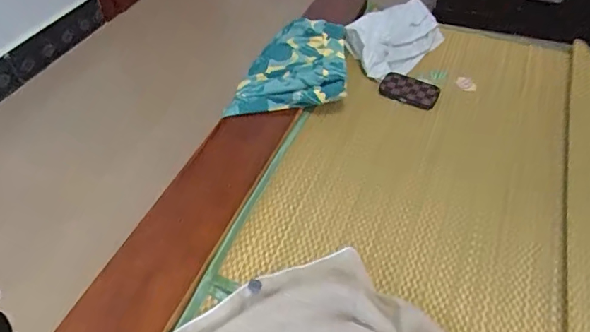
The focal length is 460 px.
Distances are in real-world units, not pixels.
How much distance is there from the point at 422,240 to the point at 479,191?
0.146 metres

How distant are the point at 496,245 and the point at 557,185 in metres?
0.174

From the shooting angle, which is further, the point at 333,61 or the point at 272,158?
the point at 333,61

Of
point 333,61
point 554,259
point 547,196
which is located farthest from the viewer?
point 333,61

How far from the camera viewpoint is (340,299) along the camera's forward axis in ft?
1.713

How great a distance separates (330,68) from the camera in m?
0.781

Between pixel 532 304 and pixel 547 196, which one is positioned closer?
pixel 532 304

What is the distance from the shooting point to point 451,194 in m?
0.681

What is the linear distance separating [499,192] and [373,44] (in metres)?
0.358

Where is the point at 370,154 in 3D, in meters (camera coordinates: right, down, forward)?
(0.121, -0.019, 0.725)

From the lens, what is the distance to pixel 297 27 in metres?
0.847

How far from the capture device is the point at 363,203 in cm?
66.6

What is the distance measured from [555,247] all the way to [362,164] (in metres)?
0.295

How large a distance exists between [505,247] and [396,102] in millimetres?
324

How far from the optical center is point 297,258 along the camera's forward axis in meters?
0.606

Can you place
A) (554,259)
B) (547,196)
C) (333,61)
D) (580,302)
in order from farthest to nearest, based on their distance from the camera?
(333,61) > (547,196) > (554,259) > (580,302)

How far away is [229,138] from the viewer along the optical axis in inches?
28.46

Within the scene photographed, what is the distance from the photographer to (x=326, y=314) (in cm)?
51.6

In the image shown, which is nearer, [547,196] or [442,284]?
[442,284]

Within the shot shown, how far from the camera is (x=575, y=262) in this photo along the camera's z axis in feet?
1.903

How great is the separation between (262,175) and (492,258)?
13.62 inches

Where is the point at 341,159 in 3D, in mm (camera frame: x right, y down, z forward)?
(74, -10, 715)

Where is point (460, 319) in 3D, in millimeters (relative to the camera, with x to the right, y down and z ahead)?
(199, 185, 539)
